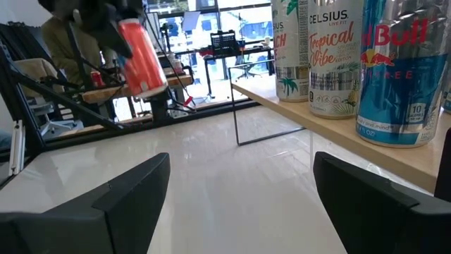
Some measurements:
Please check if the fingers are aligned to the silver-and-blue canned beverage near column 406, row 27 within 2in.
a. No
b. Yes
a. No
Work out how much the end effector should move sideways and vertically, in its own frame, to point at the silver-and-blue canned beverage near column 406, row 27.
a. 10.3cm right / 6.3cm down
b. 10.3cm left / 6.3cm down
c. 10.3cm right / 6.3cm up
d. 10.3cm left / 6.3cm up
c. 10.3cm right / 6.3cm up
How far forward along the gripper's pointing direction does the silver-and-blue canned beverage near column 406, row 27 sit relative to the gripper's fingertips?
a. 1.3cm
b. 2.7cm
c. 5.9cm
c. 5.9cm
